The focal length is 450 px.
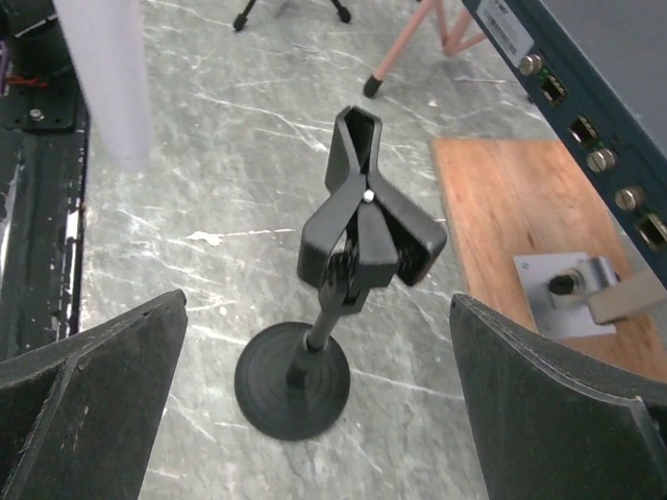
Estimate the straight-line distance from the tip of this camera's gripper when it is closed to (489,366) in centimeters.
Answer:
6.0

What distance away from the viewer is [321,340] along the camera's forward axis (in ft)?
0.92

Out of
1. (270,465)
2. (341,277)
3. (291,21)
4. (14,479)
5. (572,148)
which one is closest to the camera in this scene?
(14,479)

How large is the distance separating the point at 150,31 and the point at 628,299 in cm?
63.6

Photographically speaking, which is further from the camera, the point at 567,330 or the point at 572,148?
the point at 567,330

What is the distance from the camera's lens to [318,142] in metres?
0.56

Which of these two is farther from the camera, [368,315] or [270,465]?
[368,315]

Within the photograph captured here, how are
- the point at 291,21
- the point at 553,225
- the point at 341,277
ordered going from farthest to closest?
1. the point at 291,21
2. the point at 553,225
3. the point at 341,277

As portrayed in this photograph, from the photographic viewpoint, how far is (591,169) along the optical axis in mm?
242

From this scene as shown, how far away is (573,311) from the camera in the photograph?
50.5cm

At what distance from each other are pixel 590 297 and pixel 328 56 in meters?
0.45

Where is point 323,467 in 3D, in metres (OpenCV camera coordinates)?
(-0.009, 0.197, 0.409)

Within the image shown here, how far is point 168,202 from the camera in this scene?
1.612ft

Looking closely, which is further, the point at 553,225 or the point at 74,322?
the point at 553,225

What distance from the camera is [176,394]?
16.24 inches

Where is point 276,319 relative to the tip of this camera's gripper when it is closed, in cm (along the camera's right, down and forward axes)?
(-5.1, 5.2, 30.9)

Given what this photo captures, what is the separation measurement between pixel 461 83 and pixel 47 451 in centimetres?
67.6

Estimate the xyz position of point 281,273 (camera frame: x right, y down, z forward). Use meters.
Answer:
(-0.055, 0.025, 0.480)

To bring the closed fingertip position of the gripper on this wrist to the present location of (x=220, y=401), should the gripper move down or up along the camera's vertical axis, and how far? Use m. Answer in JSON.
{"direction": "down", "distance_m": 0.122}

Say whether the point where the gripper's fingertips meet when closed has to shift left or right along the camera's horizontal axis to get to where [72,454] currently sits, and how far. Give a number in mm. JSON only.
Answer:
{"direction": "left", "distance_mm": 44}

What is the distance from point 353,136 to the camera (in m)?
0.18

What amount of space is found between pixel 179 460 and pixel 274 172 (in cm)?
31.5

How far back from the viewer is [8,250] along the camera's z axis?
0.44 meters

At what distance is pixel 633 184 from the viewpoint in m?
0.22

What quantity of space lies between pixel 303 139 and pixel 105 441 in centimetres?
49.5

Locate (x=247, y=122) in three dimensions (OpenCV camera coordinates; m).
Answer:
(-0.106, -0.157, 0.555)

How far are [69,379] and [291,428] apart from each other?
0.35 m
